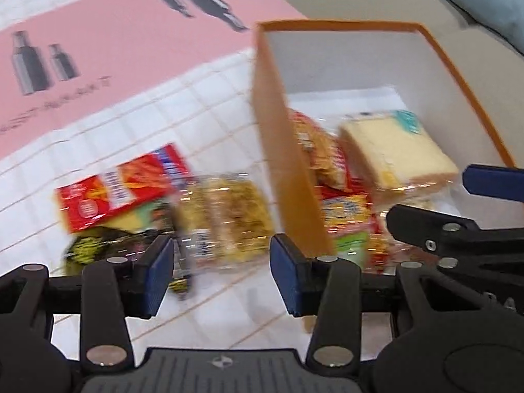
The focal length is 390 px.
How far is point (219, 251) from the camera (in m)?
0.323
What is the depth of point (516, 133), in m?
0.438
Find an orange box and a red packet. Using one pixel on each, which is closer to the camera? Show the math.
Orange box: pixel (317, 63), depth ≈ 44.0 cm
Red packet: pixel (160, 173), depth ≈ 39.9 cm
Compare the depths: 39.9 < 44.0
Closer: red packet
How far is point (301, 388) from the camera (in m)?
0.053
